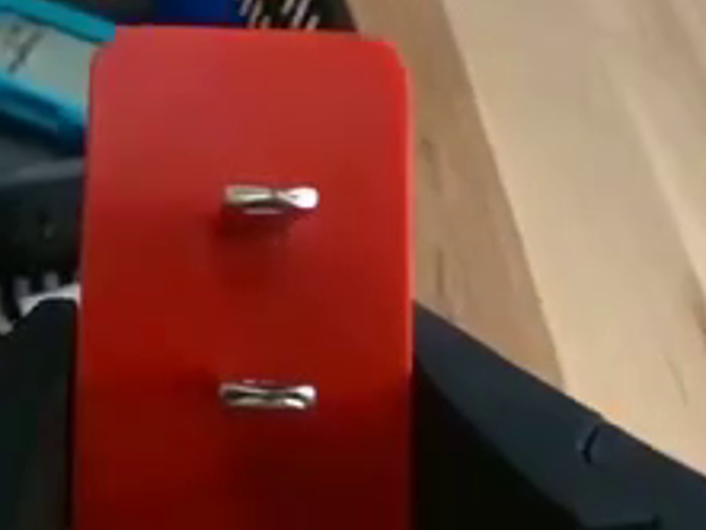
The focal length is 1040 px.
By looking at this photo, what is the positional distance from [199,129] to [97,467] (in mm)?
29

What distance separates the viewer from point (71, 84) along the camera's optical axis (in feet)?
0.880

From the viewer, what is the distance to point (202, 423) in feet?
0.275

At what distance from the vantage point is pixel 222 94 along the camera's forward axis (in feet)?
0.276

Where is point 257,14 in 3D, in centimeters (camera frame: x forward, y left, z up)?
(27.6, 2.6, 6.7)

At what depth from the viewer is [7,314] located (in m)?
0.238

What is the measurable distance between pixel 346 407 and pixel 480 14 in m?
0.257

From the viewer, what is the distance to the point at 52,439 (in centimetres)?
7.9

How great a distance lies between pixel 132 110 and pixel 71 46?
20.5cm

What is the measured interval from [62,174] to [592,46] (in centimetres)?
18.2

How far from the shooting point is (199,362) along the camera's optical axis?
84mm

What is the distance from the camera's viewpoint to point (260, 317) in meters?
0.085

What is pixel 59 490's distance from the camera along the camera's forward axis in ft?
0.273

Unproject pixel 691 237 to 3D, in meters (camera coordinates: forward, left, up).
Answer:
(0.297, -0.087, 0.008)

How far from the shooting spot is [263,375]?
0.085 meters

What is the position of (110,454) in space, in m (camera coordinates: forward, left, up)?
(0.083, 0.019, -0.015)
